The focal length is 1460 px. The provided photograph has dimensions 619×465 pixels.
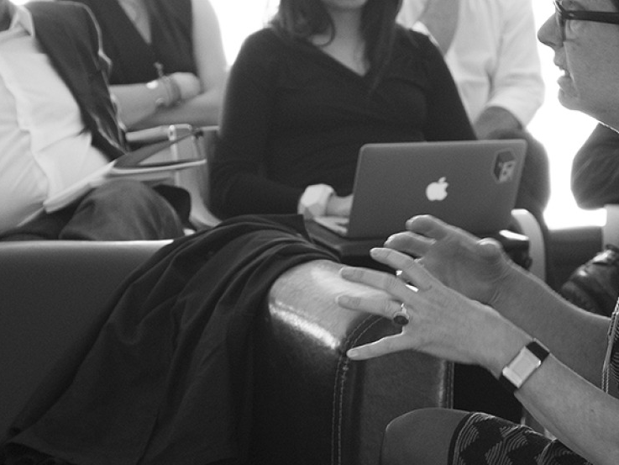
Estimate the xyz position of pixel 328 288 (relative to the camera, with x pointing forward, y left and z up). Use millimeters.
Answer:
(2226, -29, -85)

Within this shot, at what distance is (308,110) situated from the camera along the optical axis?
12.0ft

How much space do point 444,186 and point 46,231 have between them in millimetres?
885

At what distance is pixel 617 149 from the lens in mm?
3863

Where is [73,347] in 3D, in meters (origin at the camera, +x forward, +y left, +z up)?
(2.49, 0.41, -0.20)

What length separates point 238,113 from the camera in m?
3.62

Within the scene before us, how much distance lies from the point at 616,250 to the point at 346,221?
0.59 metres

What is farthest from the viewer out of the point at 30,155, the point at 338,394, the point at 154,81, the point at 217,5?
the point at 217,5

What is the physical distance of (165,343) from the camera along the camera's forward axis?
2.47 m

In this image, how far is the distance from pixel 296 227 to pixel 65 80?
0.78m

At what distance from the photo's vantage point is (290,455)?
225 centimetres

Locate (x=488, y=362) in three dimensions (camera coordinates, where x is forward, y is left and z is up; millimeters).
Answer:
(1561, -188, -137)

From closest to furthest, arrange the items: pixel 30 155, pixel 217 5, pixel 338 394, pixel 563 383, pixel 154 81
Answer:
pixel 563 383 → pixel 338 394 → pixel 30 155 → pixel 154 81 → pixel 217 5

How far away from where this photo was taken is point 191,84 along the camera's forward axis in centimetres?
418

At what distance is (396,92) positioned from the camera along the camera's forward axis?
12.2ft

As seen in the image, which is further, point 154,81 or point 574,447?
point 154,81

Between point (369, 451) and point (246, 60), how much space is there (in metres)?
1.75

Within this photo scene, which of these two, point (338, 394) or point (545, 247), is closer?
point (338, 394)

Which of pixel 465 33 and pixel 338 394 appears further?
pixel 465 33

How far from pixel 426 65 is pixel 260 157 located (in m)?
0.51

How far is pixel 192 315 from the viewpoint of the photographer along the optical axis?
2445 millimetres

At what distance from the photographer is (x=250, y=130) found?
11.9ft

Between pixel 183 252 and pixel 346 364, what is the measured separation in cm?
57
